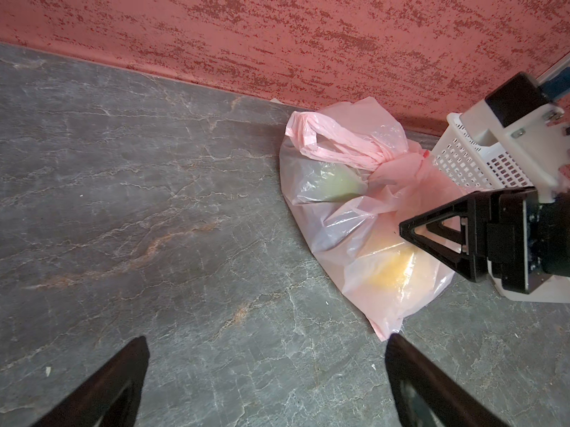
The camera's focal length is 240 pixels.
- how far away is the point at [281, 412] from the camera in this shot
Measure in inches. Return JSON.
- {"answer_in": 8.8}
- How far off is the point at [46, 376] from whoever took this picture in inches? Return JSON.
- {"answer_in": 6.6}
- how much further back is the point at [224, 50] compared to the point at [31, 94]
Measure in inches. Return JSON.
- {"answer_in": 4.8}
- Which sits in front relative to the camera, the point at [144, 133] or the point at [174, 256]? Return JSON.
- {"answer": "point at [174, 256]"}
